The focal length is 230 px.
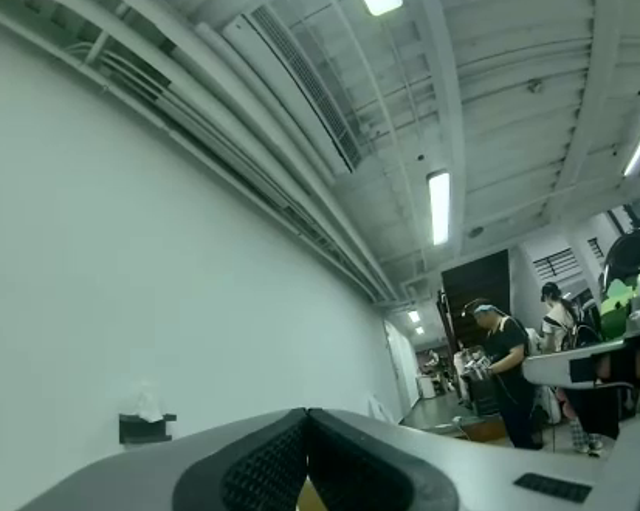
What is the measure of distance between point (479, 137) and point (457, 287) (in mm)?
3015

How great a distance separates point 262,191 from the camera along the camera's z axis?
6.574 ft

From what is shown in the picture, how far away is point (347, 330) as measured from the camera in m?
2.754

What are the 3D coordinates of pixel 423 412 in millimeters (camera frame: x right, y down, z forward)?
(2031, 2895, 3631)

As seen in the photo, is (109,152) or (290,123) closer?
(109,152)

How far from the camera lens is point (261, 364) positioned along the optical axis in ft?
4.137

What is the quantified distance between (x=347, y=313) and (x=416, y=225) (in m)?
1.448

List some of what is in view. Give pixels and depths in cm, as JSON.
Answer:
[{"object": "holder", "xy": [146, 426], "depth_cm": 57.2}]

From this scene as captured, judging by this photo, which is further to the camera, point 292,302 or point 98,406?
point 292,302

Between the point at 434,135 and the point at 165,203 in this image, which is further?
the point at 434,135

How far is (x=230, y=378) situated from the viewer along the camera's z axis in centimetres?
102.4

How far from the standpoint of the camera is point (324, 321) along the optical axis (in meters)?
2.281

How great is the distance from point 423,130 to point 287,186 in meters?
1.383

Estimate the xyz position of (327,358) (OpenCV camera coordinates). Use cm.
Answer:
(8.1, 95.2, 202.9)

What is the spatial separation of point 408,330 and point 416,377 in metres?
1.049

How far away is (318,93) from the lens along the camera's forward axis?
58.05 inches

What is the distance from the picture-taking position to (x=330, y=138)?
5.653ft

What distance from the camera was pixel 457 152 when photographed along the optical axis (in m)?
2.039
